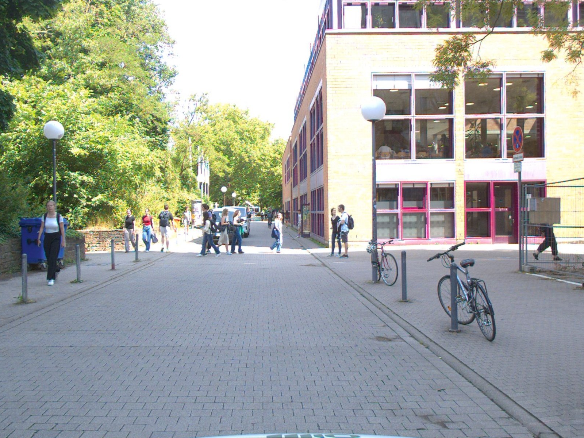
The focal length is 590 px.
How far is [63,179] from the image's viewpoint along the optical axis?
23993mm

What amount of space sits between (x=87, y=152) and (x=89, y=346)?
1823 centimetres

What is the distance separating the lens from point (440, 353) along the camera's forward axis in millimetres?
6665

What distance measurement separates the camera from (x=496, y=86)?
29.9 metres

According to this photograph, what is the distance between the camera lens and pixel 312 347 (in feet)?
22.9

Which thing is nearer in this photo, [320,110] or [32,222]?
[32,222]

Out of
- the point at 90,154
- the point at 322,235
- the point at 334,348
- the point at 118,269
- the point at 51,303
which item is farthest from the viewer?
the point at 322,235

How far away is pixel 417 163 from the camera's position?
26.5m

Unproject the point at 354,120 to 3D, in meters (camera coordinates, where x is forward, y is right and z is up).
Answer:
(26.27, 2.79, 4.18)

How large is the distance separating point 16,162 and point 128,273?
1115 centimetres

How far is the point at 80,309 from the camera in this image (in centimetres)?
962

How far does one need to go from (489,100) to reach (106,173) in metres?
21.6

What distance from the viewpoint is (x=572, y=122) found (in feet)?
87.8

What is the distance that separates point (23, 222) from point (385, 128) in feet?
82.8

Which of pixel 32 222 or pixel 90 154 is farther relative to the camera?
pixel 90 154

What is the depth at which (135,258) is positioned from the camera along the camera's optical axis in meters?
20.5

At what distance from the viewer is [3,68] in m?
13.0

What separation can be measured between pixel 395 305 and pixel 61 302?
18.9 feet

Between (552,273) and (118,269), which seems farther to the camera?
(118,269)

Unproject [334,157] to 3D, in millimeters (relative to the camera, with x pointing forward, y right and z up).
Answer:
(26261, 1910, 2595)

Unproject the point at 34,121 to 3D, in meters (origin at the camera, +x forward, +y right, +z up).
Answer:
(24.27, -10.68, 3.85)

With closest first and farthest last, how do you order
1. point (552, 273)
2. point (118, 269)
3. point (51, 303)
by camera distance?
point (51, 303) → point (552, 273) → point (118, 269)

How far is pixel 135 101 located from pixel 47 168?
51.7 feet
